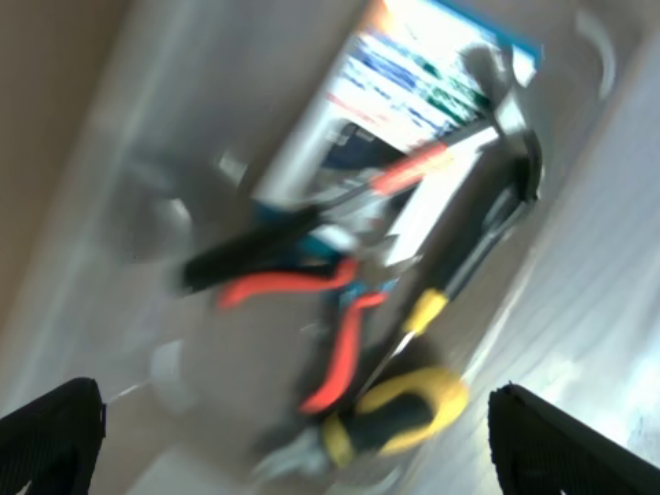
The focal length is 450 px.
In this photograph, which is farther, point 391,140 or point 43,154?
point 43,154

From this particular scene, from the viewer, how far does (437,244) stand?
0.727ft

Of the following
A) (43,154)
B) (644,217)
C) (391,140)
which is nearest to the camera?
(391,140)

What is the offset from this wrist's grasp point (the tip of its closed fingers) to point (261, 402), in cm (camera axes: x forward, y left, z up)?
(14.1, 2.9, -4.9)

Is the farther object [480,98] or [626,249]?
[626,249]

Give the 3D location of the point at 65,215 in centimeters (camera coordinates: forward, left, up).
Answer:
(24.0, 14.9, 1.8)

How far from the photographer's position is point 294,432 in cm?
23.5

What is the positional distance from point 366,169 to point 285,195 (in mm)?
38

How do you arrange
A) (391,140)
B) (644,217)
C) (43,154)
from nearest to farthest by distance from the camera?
(391,140) → (644,217) → (43,154)

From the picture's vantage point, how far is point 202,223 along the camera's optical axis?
23.2 centimetres

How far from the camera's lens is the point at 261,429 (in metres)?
0.237

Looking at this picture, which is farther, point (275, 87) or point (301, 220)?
point (275, 87)

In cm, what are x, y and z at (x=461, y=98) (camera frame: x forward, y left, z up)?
(19.7, -5.6, 6.4)

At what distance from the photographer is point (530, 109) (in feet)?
0.714

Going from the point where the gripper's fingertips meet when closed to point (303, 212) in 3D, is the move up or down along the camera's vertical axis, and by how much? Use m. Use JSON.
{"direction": "up", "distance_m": 0.050}

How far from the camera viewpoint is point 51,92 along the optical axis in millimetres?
237

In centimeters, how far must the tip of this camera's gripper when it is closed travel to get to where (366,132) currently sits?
13.4

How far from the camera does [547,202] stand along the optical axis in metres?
0.221

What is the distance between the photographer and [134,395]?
0.244 metres

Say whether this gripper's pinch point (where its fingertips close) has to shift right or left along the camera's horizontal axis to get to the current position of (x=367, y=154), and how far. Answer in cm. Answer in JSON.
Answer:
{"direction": "right", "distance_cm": 2.4}

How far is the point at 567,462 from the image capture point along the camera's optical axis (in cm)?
7.1

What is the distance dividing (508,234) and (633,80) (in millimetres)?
91

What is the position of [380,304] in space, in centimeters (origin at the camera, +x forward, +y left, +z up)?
(22.6, -2.5, -2.8)

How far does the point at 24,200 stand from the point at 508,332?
27.2cm

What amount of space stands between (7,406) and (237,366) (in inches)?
5.76

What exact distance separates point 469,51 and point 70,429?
0.198 metres

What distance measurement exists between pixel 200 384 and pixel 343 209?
4.93 inches
